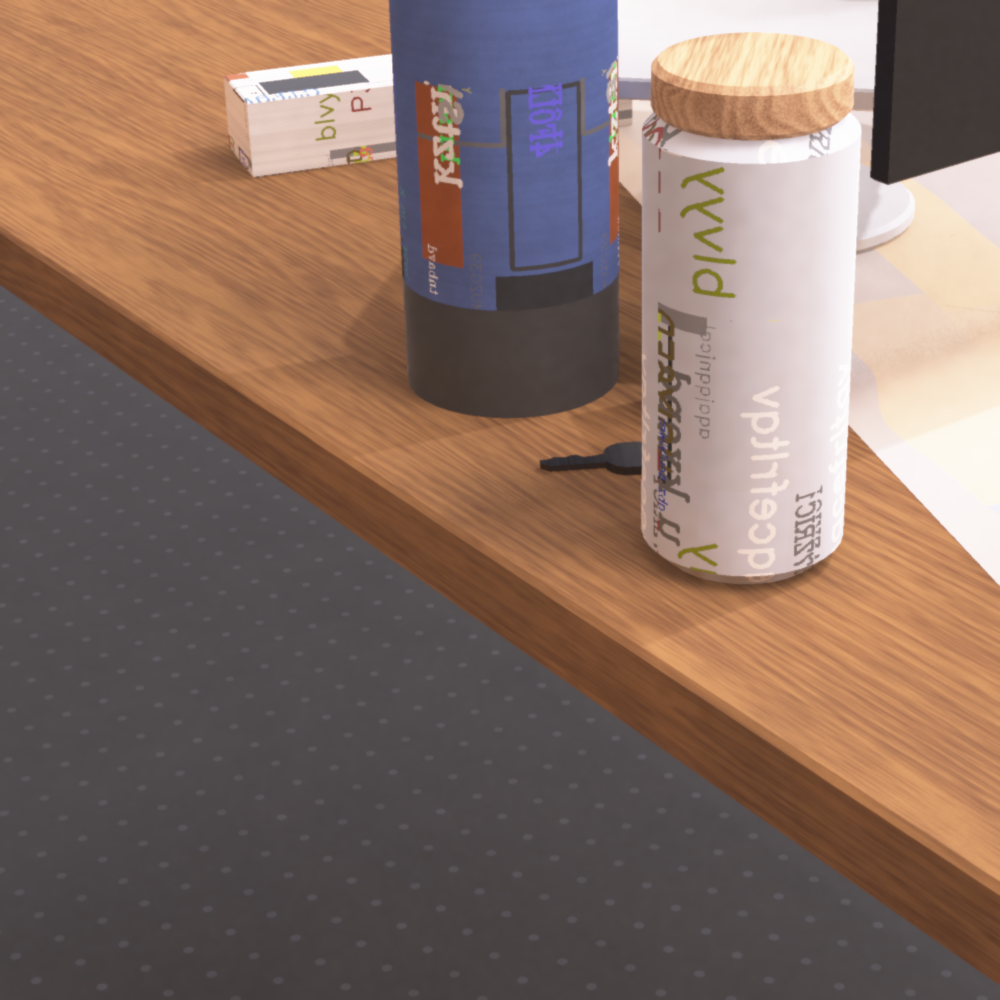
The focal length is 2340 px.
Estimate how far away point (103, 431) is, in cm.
223.7
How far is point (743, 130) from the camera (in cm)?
63.0
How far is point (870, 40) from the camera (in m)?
0.85
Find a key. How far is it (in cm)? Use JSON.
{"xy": [610, 459], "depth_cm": 76.8}
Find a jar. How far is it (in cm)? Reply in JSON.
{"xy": [747, 303], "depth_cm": 65.0}
